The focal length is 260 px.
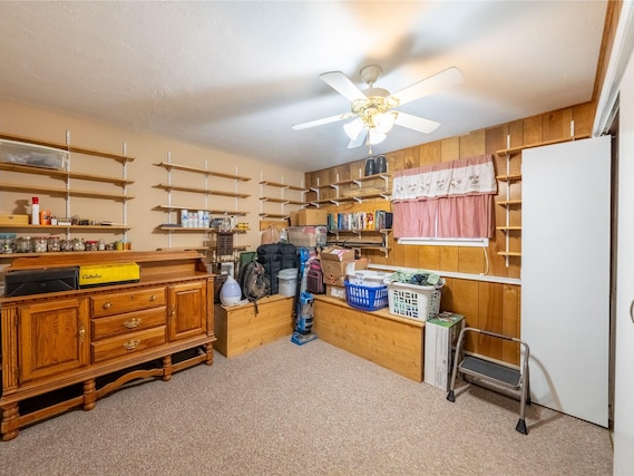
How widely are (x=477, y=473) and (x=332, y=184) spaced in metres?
3.67

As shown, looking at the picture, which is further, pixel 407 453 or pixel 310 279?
pixel 310 279

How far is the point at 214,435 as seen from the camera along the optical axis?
177 centimetres

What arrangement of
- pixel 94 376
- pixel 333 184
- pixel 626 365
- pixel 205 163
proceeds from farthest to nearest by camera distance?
pixel 333 184 > pixel 205 163 > pixel 94 376 > pixel 626 365

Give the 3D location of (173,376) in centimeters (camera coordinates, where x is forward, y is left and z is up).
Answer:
(247, 141, -135)

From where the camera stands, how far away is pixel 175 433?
1.77 meters

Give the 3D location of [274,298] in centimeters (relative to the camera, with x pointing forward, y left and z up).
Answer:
(337, 56, -79)

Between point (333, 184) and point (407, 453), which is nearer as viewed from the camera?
point (407, 453)

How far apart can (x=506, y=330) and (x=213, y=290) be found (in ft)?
10.1

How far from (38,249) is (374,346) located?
339 cm

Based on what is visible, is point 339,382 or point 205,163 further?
point 205,163

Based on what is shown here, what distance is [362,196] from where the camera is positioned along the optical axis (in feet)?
13.1

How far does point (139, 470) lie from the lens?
1487mm

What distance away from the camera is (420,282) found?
8.82 feet

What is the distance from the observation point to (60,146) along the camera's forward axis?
2.44m

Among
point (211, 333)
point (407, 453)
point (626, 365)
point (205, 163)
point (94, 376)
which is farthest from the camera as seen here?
point (205, 163)

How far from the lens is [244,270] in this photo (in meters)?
3.28

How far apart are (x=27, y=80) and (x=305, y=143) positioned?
8.07 ft

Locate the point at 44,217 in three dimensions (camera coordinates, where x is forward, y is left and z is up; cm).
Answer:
(230, 253, 18)

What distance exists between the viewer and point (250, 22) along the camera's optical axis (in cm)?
140

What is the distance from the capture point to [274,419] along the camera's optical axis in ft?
6.34

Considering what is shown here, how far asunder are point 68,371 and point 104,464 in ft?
2.63

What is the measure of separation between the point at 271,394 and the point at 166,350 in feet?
3.53
